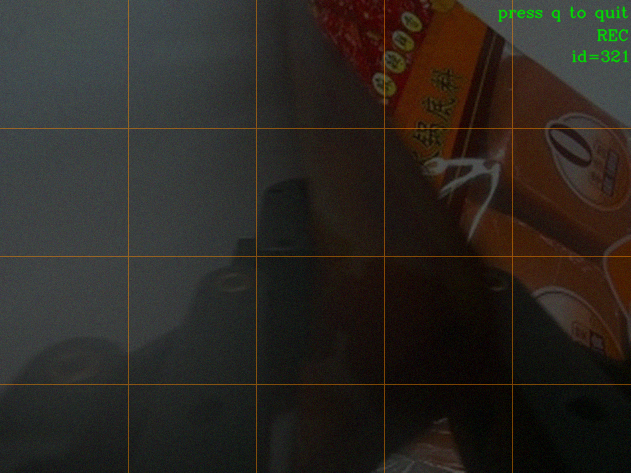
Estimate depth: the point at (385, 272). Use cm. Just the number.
8.1
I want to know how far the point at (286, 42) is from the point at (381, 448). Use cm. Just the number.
10.5
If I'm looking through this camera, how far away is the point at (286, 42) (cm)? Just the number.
12.0
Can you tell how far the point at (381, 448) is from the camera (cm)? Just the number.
8.0
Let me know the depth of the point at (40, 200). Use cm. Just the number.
8.9
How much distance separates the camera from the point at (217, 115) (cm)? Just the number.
11.3
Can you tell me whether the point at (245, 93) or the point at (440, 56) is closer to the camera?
point at (245, 93)
